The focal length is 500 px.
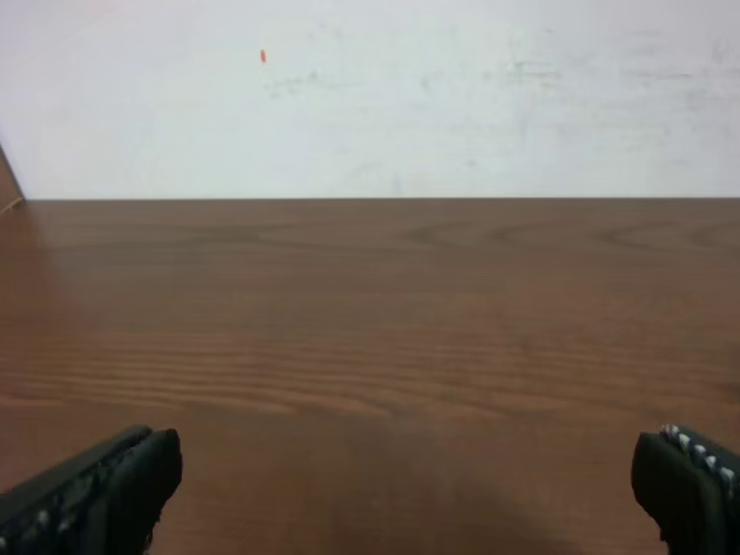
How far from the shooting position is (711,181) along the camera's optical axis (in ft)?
1.811

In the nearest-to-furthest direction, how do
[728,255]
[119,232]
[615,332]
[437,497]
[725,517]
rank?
[725,517], [437,497], [615,332], [728,255], [119,232]

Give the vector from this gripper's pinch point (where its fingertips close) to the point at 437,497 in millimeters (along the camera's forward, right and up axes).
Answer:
(173, 30, -85)

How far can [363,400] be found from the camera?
0.335 m

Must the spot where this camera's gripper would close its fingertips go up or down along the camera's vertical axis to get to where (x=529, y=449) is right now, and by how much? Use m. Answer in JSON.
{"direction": "down", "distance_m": 0.068}

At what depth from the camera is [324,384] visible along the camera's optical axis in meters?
0.350

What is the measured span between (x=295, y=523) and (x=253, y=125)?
0.467 meters

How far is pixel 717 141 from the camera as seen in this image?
53.0 centimetres

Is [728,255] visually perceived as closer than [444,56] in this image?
Yes

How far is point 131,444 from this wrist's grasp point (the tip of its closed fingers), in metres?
0.047

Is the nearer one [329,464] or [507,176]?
[329,464]

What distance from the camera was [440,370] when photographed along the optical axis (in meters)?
0.352

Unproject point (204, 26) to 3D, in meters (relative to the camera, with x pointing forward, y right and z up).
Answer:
(0.555, -0.178, 0.271)

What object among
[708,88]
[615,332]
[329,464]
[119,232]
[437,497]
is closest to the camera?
[437,497]

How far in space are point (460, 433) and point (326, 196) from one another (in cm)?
40.0

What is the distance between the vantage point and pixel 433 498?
267 mm

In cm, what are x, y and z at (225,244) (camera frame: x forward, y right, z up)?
(55.0, -15.2, 3.5)

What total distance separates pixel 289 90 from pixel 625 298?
16.42 inches

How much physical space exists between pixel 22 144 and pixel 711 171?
84.1 cm

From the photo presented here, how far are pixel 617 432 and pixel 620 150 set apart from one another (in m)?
0.378

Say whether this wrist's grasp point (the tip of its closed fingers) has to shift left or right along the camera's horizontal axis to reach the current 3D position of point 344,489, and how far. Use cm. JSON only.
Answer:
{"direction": "left", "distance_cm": 2.1}

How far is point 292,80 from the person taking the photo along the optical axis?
56.8cm

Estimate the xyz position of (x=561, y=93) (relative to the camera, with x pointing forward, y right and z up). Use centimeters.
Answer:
(52.8, 20.9, 20.0)

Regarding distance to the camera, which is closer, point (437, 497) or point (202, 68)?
point (437, 497)

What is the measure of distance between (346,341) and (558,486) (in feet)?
0.611

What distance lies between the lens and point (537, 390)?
32.7 cm

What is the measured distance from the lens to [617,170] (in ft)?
1.841
